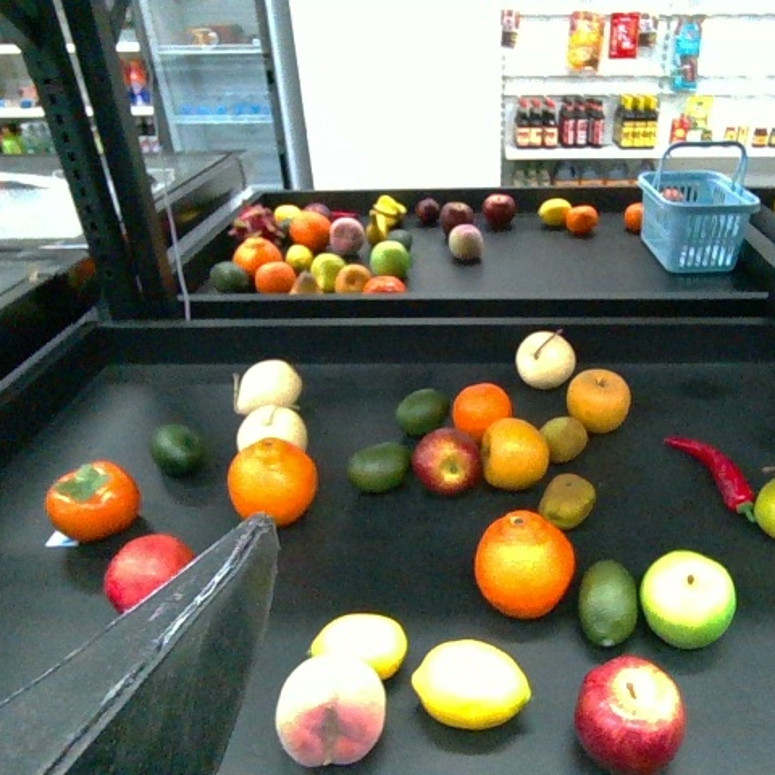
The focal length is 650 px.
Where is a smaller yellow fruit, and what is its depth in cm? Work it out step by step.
Position in the image: (360, 643)
Endpoints: (322, 628), (405, 654)
Apparent size = √((405 − 322)² + (654 − 628)²) = 87 px
Real size ≈ 7.6 cm
Depth = focal length × real size / apparent size = 650 × 7.6 / 87 = 56.8 cm
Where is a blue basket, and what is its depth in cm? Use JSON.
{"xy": [698, 218], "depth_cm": 139.2}
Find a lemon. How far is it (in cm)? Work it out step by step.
Position in the image: (470, 683)
Endpoints: (433, 648), (506, 721)
Apparent size = √((506 − 433)² + (721 − 648)²) = 103 px
Real size ≈ 8.1 cm
Depth = focal length × real size / apparent size = 650 × 8.1 / 103 = 51.1 cm
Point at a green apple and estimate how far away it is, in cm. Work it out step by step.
Position in the image: (687, 598)
Endpoints: (660, 639), (713, 560)
Apparent size = √((713 − 660)² + (639 − 560)²) = 95 px
Real size ≈ 8.6 cm
Depth = focal length × real size / apparent size = 650 × 8.6 / 95 = 58.8 cm
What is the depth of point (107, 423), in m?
0.91
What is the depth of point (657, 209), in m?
1.49
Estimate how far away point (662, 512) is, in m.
0.75
